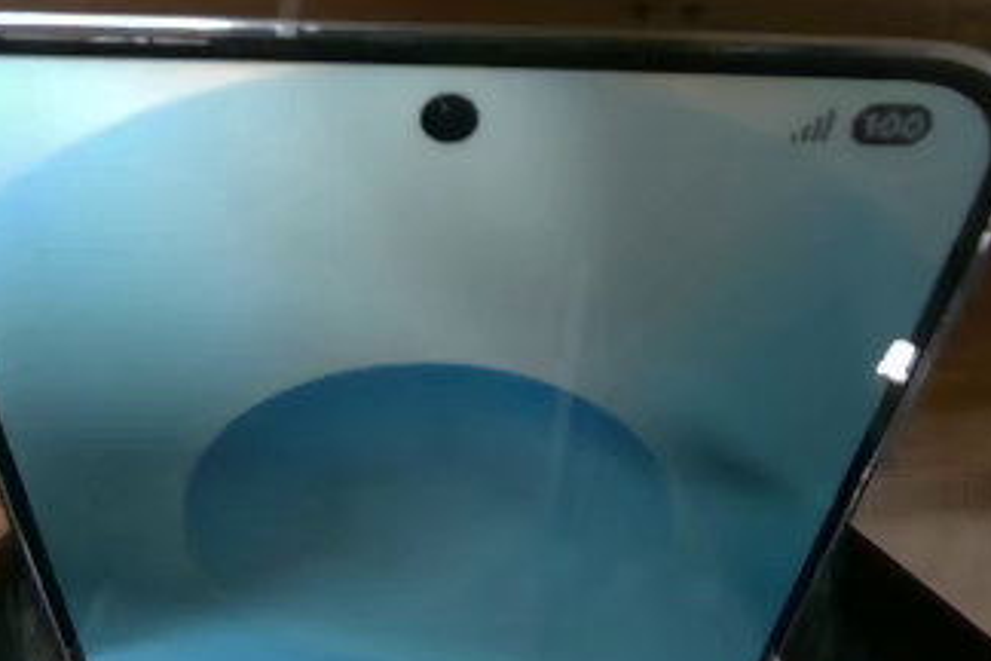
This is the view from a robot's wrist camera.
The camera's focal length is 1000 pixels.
Q1. Lateral shift needed to align the end effector with the phone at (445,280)? Tell me briefly.
A1. Should be 0.002 m right.

